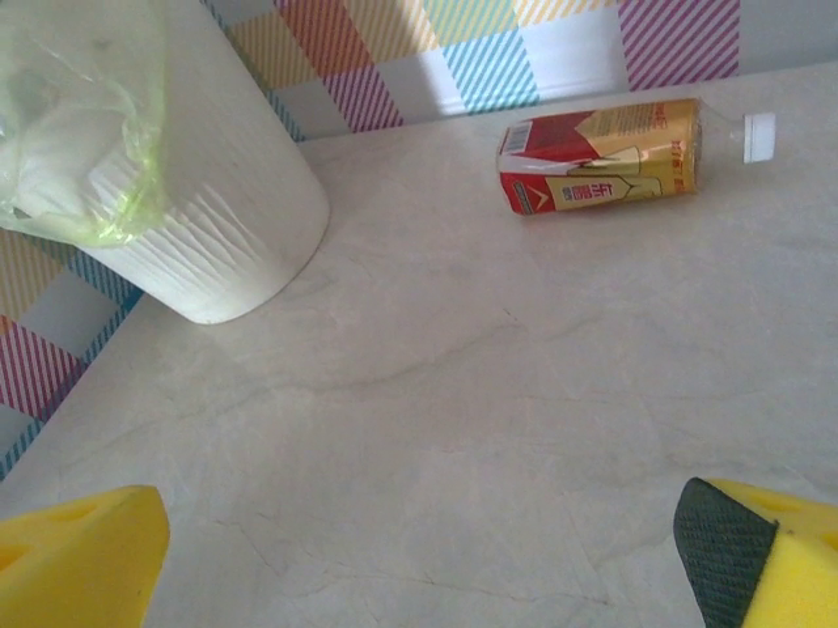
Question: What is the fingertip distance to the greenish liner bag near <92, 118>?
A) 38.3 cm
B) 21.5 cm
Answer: A

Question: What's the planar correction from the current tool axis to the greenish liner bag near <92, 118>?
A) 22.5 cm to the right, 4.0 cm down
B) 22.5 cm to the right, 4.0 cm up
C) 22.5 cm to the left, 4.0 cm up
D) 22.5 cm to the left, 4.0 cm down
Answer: C

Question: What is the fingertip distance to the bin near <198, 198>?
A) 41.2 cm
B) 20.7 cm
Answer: A

